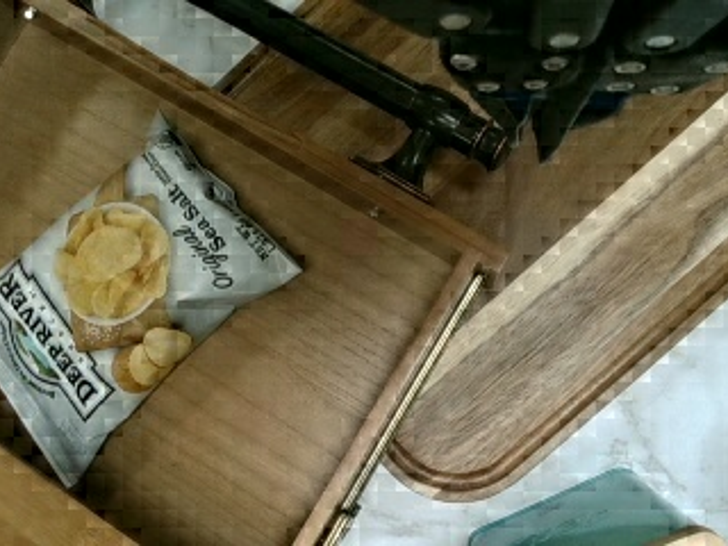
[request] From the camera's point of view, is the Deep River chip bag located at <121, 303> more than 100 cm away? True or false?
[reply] false
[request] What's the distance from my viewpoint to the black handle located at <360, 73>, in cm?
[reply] 38.4 cm
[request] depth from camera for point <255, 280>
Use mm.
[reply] 401 mm
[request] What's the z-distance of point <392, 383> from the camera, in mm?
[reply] 362 mm
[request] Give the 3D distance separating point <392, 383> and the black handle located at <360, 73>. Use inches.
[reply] 6.6 in
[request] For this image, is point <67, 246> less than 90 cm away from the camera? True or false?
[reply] true
